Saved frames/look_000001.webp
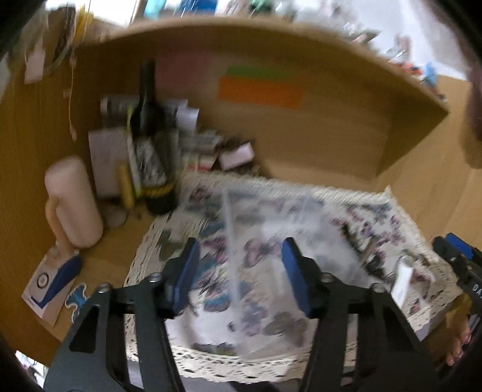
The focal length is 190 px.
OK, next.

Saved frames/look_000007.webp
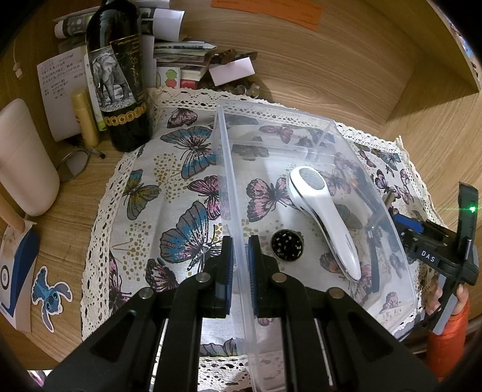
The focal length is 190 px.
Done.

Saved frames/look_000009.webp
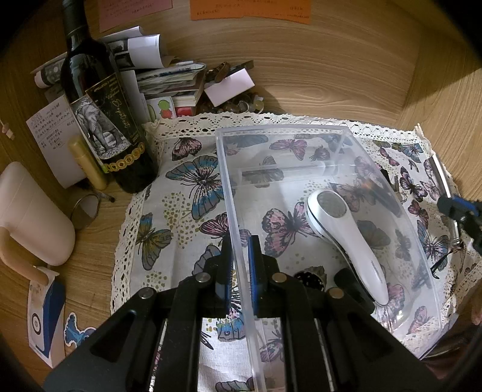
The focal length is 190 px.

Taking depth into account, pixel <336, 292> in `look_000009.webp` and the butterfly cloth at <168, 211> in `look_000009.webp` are 7.6 inches apart.
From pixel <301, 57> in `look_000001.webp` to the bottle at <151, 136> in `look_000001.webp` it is 13.9 inches.
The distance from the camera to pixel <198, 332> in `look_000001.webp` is 6.5 inches.
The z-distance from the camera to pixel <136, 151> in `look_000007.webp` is 8.7 inches.
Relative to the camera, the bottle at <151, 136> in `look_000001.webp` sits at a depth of 10.4 inches.
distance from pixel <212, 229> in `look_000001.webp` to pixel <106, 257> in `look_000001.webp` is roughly 7.8 inches
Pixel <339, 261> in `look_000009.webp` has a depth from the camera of 6.6 inches.
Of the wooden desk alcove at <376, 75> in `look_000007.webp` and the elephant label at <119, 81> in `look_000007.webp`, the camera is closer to the elephant label.
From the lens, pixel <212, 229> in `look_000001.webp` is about 12.5 inches away.
